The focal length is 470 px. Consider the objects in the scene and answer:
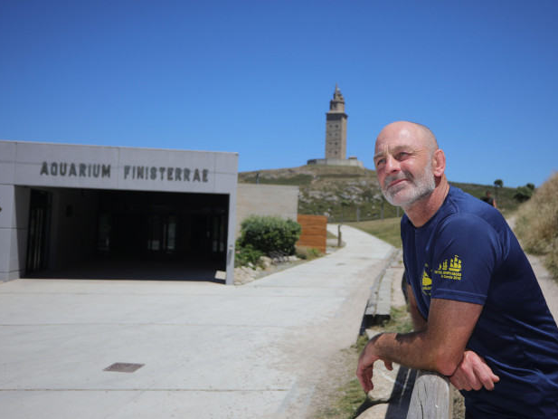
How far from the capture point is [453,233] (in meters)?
1.59

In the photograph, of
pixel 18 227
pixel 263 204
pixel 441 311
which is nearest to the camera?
pixel 441 311

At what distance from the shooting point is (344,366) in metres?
6.45

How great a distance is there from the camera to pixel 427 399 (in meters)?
1.49

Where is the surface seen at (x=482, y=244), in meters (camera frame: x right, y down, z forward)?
(0.68, 0.12, 1.55)

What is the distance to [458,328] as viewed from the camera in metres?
1.56

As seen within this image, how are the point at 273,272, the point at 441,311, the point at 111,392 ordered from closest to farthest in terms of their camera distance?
the point at 441,311 < the point at 111,392 < the point at 273,272

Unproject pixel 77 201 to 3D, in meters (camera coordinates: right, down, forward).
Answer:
(-8.11, -0.33, 18.90)

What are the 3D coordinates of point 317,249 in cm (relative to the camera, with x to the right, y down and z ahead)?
(214, 218, 2551)

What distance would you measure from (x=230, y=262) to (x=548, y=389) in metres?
12.7

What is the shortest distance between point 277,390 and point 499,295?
4.27m

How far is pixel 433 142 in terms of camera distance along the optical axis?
1892 millimetres

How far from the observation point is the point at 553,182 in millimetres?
14358

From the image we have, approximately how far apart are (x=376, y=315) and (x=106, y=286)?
8.53m

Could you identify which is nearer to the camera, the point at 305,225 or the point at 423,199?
the point at 423,199

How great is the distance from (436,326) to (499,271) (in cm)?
30

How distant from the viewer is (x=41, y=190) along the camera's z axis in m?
15.3

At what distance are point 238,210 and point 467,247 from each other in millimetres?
21899

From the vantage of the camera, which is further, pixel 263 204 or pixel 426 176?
pixel 263 204

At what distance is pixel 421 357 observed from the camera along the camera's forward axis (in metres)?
1.61

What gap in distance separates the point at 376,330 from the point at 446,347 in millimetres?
6064

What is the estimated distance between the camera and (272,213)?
77.1ft

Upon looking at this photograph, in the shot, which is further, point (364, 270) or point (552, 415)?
point (364, 270)
